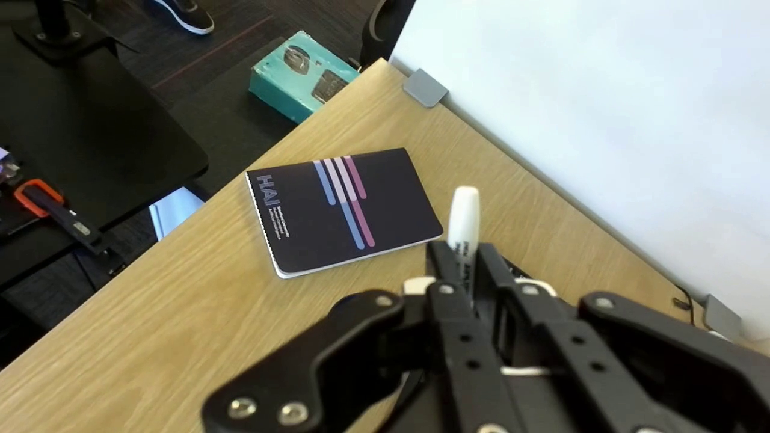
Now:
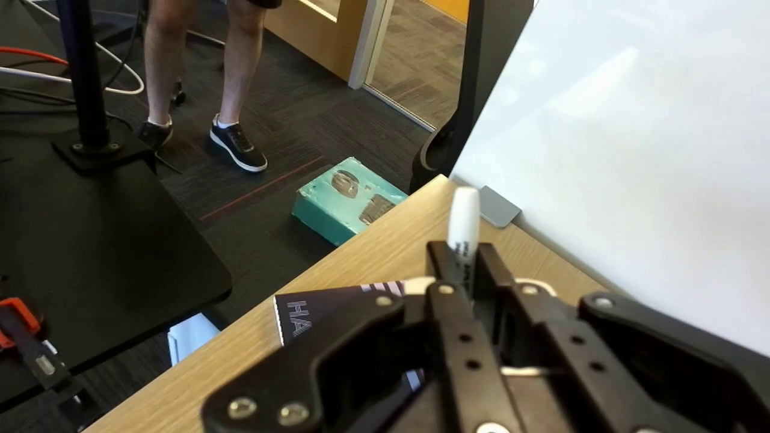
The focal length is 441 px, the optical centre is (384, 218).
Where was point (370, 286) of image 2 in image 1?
[321, 163]
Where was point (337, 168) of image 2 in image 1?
[288, 43]
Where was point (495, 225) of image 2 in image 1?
[425, 105]
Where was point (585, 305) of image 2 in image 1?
on the gripper
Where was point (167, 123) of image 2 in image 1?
out of view
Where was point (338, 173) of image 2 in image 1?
[290, 49]
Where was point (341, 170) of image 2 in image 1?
[292, 45]
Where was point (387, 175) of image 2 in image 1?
[340, 37]
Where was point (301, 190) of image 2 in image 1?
[255, 67]
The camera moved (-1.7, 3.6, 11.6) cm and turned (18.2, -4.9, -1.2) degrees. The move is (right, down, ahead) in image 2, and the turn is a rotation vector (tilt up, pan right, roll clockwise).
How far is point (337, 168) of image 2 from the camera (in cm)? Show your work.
In image 1: (288, 43)
Lens distortion: small
With the camera's turn undone = (288, 43) rotated by (-18.2, 4.9, 1.2) degrees = (334, 191)
Disparity in y = 191 - 168 = 23 px
Pixels from centre = 191 - 218 = -27 px
Depth = (focal length × move down - pixels from centre × move ahead) / disparity = (441 × 3.6 - (-27) × 11.6) / 23 = (1587.6 - (-313.2)) / 23 = 1900.8 / 23 = 82.6 cm
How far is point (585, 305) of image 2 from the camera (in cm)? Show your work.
In image 1: it moves with the camera, so can't triangulate
Depth by eye ≈ 11.9 cm
